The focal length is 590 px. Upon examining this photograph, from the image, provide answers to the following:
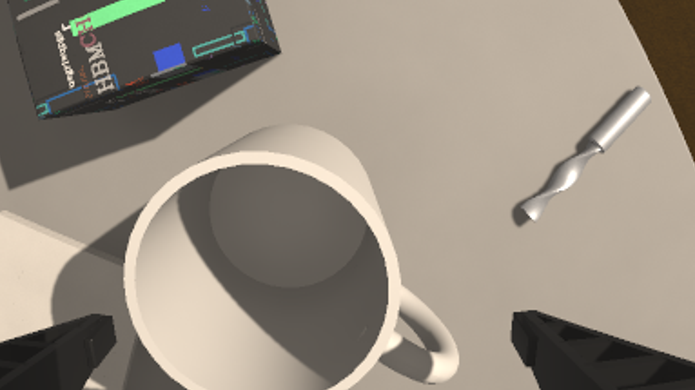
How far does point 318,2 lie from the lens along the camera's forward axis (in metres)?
0.225

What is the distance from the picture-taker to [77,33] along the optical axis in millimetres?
158

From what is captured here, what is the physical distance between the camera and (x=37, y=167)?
0.234m

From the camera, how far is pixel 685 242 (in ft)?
0.810

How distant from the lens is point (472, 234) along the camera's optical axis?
0.243 m

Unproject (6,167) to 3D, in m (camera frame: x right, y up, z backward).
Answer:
(-0.153, 0.011, -0.234)

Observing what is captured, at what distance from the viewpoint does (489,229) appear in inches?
9.57

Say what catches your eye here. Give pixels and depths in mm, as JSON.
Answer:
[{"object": "mug", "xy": [276, 278], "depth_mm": 241}, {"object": "tile", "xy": [57, 291], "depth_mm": 237}]

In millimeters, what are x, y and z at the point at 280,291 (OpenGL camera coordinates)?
(-27, -39, -237)

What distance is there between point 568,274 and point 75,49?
0.215 metres

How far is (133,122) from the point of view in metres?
0.232

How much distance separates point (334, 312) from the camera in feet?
0.653
